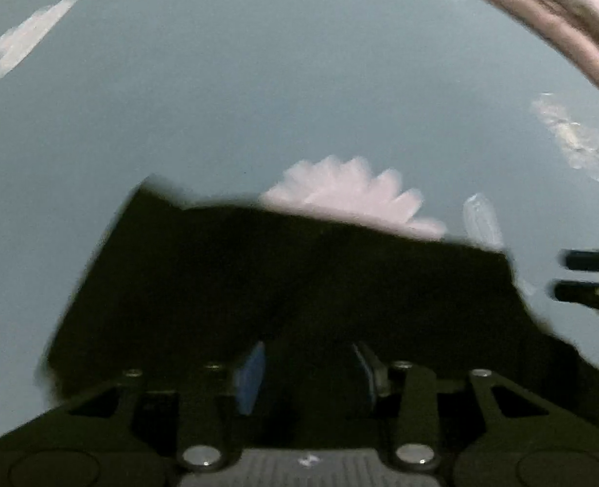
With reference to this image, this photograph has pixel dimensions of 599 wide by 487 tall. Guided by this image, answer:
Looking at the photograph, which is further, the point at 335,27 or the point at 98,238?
the point at 335,27

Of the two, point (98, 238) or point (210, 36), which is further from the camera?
point (210, 36)

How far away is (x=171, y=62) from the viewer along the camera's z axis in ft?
0.903

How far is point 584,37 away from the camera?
1.884ft

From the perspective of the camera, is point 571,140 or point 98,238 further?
point 571,140

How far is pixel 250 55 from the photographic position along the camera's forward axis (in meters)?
0.301

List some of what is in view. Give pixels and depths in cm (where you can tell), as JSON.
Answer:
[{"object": "pinkish folded blanket", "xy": [593, 42]}, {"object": "black garment", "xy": [263, 285]}, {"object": "pale blue bedsheet", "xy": [263, 80], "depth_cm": 29.2}]

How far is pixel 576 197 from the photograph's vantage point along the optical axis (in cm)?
38.0

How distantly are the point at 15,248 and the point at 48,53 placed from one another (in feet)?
0.647

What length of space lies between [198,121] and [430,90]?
0.818 ft

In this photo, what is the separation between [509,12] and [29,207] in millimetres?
922

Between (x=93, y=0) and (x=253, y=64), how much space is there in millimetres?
215

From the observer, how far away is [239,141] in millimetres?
262

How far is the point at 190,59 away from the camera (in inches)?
11.08

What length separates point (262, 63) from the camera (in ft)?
0.987

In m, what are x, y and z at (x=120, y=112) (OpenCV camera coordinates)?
(-0.138, -0.102, 0.244)

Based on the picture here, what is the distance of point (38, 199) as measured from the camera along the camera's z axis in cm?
20.3

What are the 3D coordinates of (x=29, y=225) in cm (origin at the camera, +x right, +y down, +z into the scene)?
(-18.1, -1.5, 19.6)
